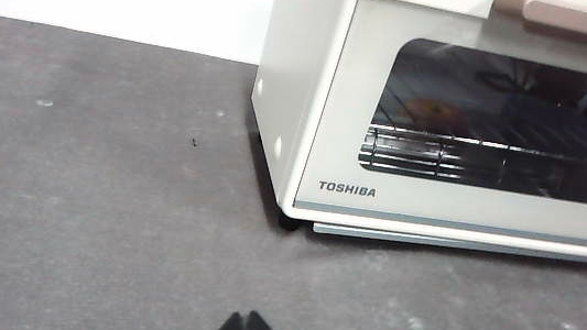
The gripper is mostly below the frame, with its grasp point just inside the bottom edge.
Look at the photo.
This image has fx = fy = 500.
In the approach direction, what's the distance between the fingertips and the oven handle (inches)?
6.6

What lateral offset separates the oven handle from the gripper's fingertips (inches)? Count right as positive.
+5.7

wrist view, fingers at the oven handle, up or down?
up

